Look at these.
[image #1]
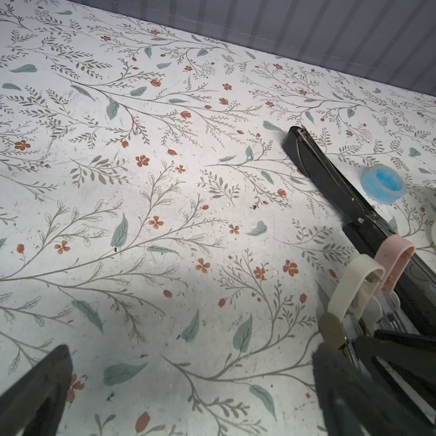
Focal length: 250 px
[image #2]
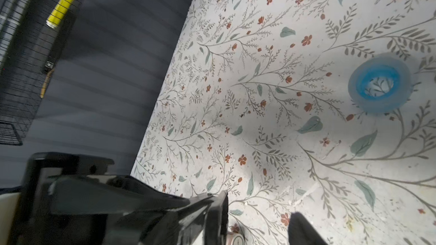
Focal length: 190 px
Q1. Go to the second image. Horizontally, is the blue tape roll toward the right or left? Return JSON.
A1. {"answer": "right"}

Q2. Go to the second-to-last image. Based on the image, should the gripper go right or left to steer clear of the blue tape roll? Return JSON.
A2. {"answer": "left"}

